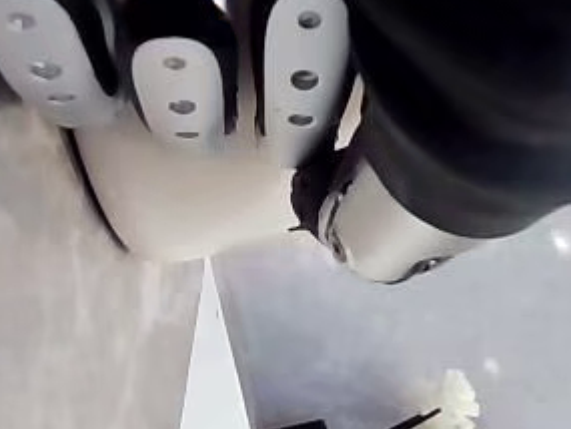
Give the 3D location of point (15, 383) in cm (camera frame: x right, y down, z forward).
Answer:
(-4.5, 2.8, 10.2)

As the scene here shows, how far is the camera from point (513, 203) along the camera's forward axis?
7.6cm

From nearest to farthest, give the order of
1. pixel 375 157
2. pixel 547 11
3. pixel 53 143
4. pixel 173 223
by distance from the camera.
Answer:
pixel 547 11, pixel 375 157, pixel 53 143, pixel 173 223

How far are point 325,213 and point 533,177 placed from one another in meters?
0.05

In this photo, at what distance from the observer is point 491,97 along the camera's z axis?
0.208 feet

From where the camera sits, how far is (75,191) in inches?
5.36

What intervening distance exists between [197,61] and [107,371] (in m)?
0.08

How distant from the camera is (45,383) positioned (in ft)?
0.37

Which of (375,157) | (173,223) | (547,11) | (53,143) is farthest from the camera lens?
(173,223)

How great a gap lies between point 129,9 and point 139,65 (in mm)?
11

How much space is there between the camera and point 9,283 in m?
0.10

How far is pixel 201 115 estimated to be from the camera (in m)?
0.11

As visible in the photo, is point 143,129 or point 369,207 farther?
point 143,129

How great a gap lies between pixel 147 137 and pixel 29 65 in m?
0.04

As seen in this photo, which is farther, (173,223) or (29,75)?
(173,223)

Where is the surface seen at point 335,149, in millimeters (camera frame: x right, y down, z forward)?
(10, -12, 113)

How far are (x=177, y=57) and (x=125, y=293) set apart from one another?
3.34 inches

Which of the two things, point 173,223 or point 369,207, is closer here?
point 369,207

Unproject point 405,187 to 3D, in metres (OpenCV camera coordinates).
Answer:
(0.018, -0.004, 0.087)

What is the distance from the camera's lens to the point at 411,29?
0.07m

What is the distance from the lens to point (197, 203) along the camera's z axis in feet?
0.52

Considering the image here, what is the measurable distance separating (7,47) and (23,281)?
4.1 cm

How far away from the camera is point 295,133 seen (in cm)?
10.8
